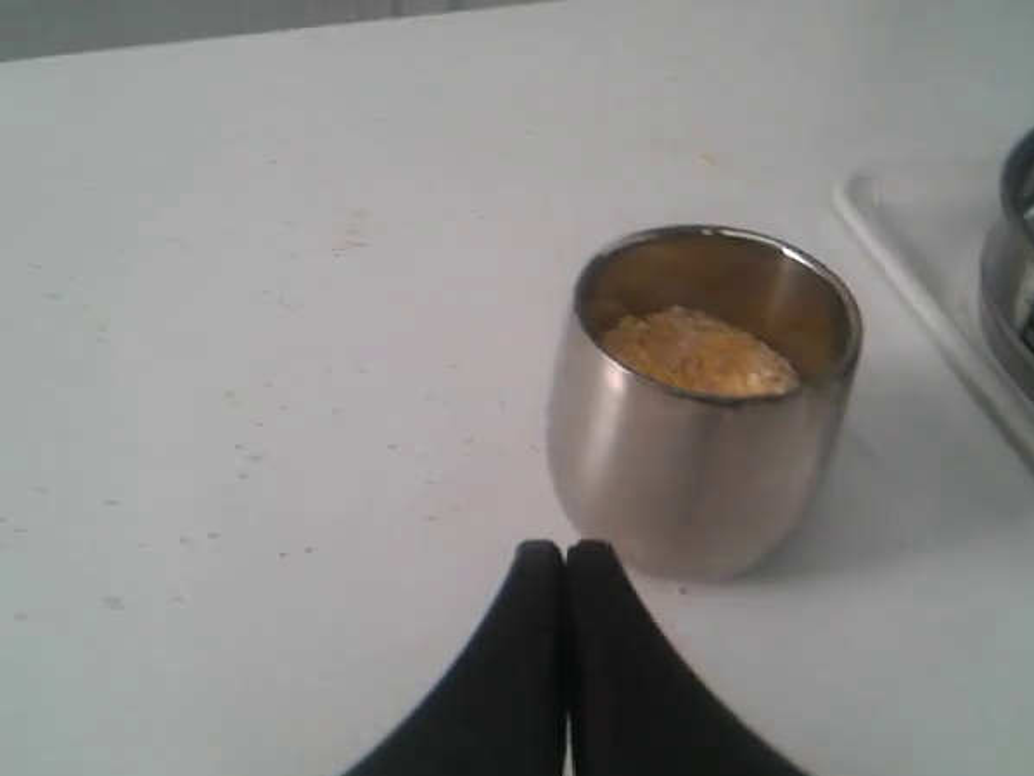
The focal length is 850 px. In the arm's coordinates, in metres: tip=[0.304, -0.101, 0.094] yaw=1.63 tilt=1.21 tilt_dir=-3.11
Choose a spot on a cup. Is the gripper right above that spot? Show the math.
Cup: at (701, 450)
Spot straight below the gripper: below the picture
Offset right in the picture ≈ 0.034 m
Offset up in the picture ≈ 0.061 m
Picture right, in the arm's axes = (cos(yaw), sin(yaw)) = (cos(1.63), sin(1.63)) = (-0.059, 0.998)
Picture up, in the arm's axes = (-sin(yaw), cos(yaw)) = (-0.998, -0.059)
Move = offset right × picture right + offset up × picture up = 0.034 × (-0.059, 0.998) + 0.061 × (-0.998, -0.059) = (-0.063, 0.030) m
New position = tip + move = (0.304, -0.101) + (-0.063, 0.030) = (0.241, -0.071) m
Length of the move = √((-0.063)² + 0.030²) = 0.070 m
Lined up (within 0.02 m)? 0.070 ≥ 0.02, so no
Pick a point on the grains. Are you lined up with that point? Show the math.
Grains: at (701, 351)
Spot straight below the gripper: below the picture
Offset right in the picture ≈ 0.041 m
Offset up in the picture ≈ 0.105 m
Picture right, in the arm's axes = (cos(yaw), sin(yaw)) = (cos(1.63), sin(1.63)) = (-0.059, 0.998)
Picture up, in the arm's axes = (-sin(yaw), cos(yaw)) = (-0.998, -0.059)
Move = offset right × picture right + offset up × picture up = 0.041 × (-0.059, 0.998) + 0.105 × (-0.998, -0.059) = (-0.107, 0.035) m
New position = tip + move = (0.304, -0.101) + (-0.107, 0.035) = (0.197, -0.066) m
Length of the move = √((-0.107)² + 0.035²) = 0.113 m
Lined up (within 0.02 m)? 0.113 ≥ 0.02, so no
